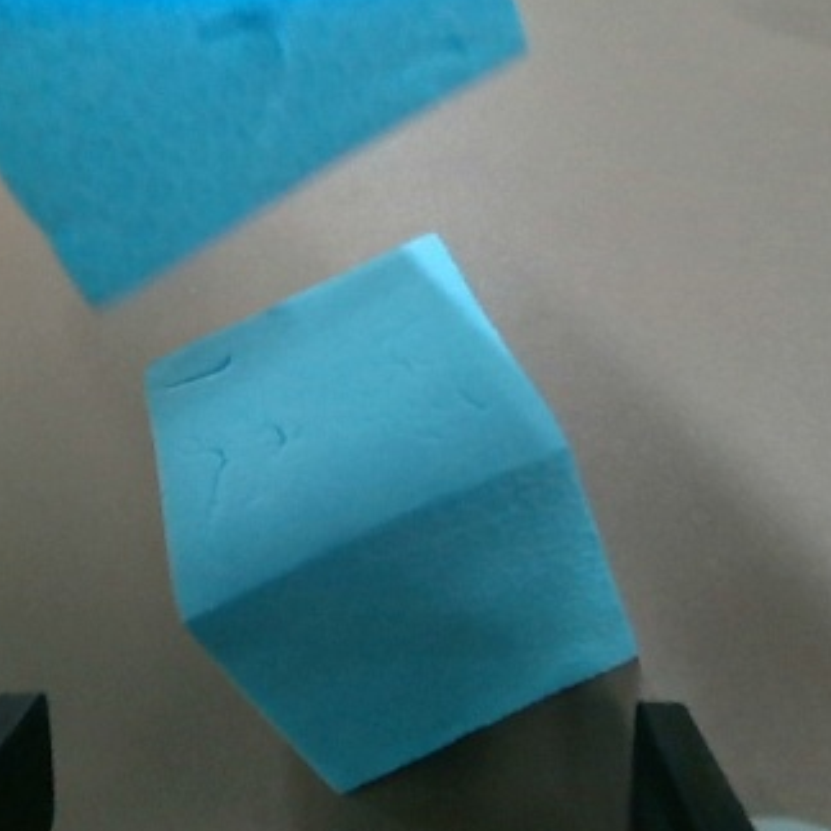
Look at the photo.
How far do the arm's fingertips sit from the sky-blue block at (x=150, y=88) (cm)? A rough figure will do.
That's about 10 cm.
